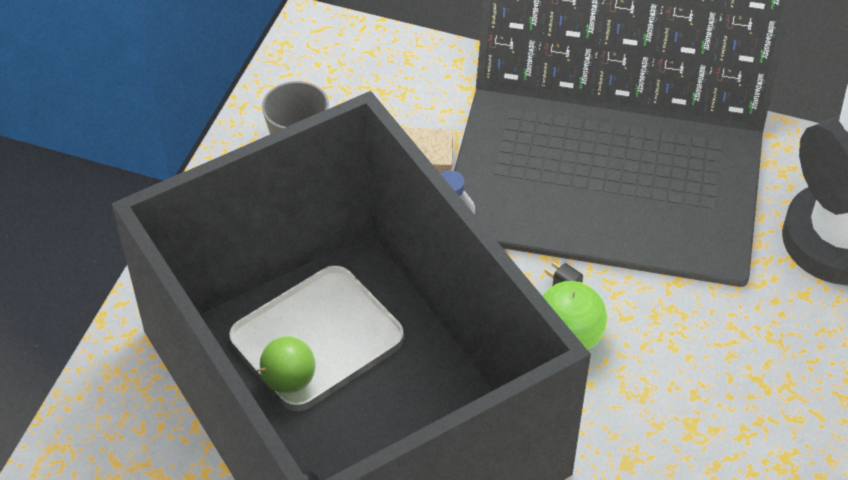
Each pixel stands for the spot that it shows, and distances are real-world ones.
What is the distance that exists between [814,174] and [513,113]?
39.4cm

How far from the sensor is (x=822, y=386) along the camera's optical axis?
1.614 metres

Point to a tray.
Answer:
[328, 329]

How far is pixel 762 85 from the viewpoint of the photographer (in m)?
1.800

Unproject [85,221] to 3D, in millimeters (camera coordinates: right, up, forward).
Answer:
(-602, 33, 2654)

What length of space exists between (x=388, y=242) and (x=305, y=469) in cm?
31.3

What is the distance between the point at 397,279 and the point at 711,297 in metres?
0.356

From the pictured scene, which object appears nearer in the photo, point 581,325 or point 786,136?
point 581,325

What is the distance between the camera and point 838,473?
1546 mm

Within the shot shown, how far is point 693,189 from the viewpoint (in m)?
1.774

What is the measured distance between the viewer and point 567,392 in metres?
1.403

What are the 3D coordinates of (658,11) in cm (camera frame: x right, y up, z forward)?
(27.9, 27.2, 177.5)

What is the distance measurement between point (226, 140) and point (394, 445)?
2.125 ft

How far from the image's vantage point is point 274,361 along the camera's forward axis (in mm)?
1561

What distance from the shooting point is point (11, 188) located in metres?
2.703

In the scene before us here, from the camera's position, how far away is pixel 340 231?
1709mm

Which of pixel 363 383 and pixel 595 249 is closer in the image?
pixel 363 383
